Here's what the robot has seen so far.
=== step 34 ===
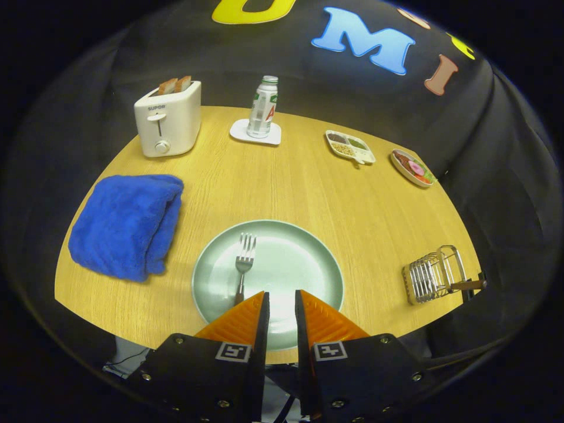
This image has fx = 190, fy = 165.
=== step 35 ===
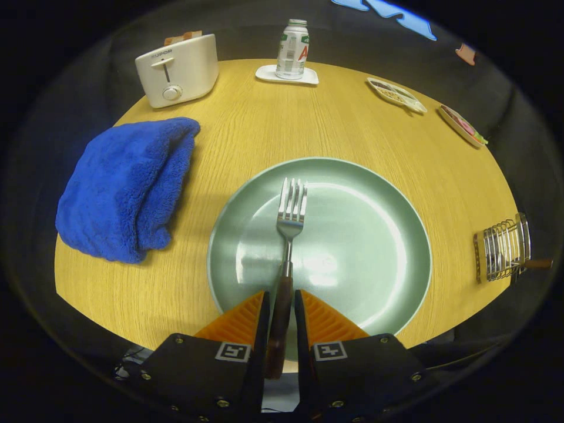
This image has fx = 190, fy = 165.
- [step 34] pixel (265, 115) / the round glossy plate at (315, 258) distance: 38.2 cm
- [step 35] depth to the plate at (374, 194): 17.7 cm
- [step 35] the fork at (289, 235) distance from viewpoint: 15.8 cm
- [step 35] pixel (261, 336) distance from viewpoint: 7.8 cm
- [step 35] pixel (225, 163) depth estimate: 19.7 cm
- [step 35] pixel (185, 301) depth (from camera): 13.1 cm
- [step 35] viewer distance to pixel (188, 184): 18.1 cm
